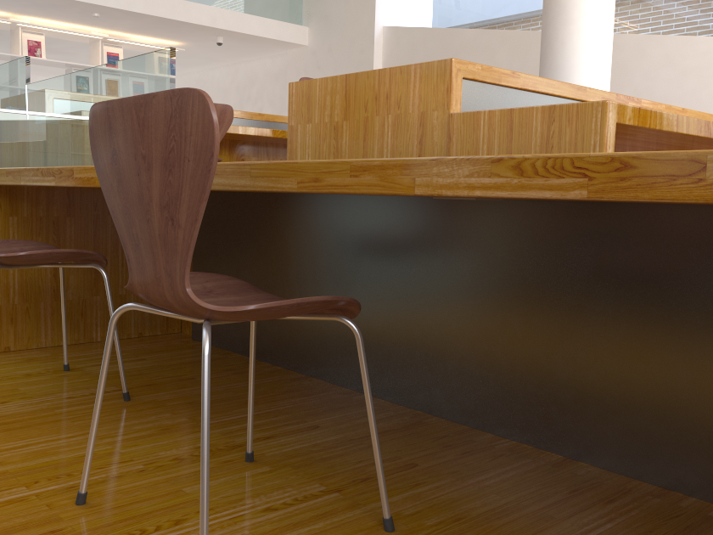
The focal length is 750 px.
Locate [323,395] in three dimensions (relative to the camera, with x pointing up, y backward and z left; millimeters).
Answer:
(-356, -2093, 91)

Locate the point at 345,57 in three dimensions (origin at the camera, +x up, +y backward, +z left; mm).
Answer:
(2390, -8570, 132)

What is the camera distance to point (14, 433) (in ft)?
5.48

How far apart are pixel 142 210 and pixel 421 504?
72 centimetres

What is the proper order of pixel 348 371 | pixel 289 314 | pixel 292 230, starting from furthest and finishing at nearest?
pixel 292 230 > pixel 348 371 > pixel 289 314

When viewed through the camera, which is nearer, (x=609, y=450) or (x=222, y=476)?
(x=222, y=476)

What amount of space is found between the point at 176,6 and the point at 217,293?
723 cm

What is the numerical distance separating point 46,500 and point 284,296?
1.15 metres

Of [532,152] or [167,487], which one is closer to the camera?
[167,487]

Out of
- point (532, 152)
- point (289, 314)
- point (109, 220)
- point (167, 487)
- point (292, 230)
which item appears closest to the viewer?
point (289, 314)

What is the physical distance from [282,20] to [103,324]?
6.92 metres

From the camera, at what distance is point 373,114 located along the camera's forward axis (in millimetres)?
2390

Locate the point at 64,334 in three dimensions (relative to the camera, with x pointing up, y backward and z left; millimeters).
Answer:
(-200, -2223, 876)

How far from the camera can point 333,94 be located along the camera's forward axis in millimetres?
2525

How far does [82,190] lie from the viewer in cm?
261

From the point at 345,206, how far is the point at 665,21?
5.19 metres

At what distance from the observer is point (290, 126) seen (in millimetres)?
2698

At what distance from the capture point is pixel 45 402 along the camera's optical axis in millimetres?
1924

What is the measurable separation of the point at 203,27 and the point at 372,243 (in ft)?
22.4

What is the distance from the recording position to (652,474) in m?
1.52

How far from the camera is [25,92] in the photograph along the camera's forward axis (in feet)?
13.4

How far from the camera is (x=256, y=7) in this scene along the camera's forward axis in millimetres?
8635

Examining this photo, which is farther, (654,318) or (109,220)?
(109,220)
